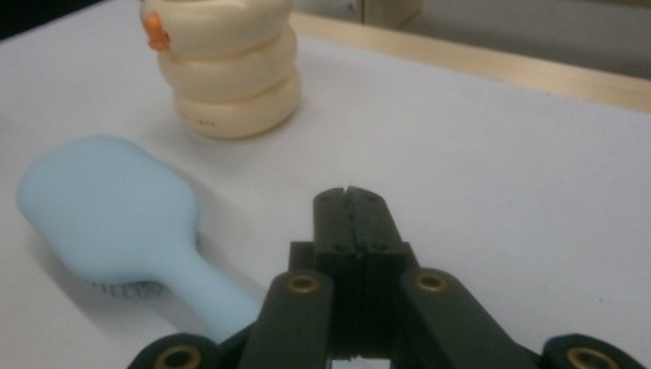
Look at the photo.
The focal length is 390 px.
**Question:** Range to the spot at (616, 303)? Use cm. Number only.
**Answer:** 18.1

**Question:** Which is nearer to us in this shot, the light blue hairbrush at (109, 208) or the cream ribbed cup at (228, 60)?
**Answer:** light blue hairbrush

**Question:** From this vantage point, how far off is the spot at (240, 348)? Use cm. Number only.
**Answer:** 6.2

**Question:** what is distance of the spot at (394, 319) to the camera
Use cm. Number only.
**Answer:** 7.8

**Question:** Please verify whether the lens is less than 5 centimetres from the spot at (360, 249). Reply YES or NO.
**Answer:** NO

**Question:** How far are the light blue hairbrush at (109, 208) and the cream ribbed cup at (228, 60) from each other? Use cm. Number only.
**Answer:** 11.9

